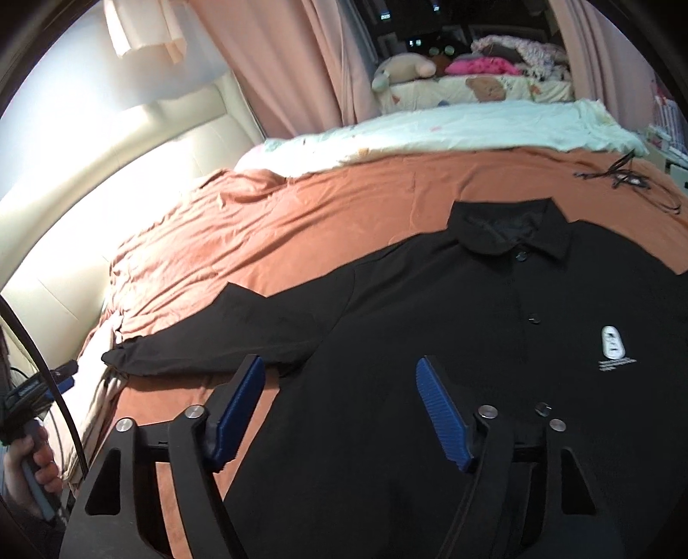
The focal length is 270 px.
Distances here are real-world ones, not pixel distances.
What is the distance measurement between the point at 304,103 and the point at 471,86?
2.803 feet

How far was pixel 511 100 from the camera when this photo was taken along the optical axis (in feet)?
2.639

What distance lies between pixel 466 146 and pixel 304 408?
724mm

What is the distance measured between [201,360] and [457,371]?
311 mm

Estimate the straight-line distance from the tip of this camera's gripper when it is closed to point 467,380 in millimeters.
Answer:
139

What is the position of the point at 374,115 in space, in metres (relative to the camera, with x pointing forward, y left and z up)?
(1.089, -0.177, 0.885)

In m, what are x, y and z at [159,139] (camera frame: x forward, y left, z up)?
(0.824, 0.790, 0.683)

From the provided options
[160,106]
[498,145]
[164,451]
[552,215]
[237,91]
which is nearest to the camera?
[164,451]

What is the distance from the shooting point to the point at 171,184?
0.889m

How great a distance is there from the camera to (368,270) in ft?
1.187

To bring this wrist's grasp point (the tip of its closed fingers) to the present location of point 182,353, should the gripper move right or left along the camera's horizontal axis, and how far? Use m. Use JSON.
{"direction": "left", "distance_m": 0.236}

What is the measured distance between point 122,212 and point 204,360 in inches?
32.64

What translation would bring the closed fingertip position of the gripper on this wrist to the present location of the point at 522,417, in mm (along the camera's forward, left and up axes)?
(32, -150, -65)

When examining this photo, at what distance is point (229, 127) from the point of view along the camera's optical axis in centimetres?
114.9

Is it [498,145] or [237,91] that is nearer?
[498,145]

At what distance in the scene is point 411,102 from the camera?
1017mm

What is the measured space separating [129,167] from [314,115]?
3.080 feet

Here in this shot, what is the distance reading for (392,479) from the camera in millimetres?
163

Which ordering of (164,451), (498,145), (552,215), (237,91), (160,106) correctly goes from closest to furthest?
(164,451) < (552,215) < (498,145) < (160,106) < (237,91)

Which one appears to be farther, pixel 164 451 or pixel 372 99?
pixel 372 99

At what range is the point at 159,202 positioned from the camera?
0.843 metres

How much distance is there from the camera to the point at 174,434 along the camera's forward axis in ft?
0.199

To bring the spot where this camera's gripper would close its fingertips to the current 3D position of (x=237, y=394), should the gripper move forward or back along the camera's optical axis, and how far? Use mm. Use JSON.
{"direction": "back", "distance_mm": 44}

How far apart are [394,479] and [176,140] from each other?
1.368 m

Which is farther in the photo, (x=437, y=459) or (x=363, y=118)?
(x=363, y=118)

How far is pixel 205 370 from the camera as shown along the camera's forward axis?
302 millimetres

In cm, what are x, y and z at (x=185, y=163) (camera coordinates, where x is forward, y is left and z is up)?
(94.2, 69.0, 58.6)
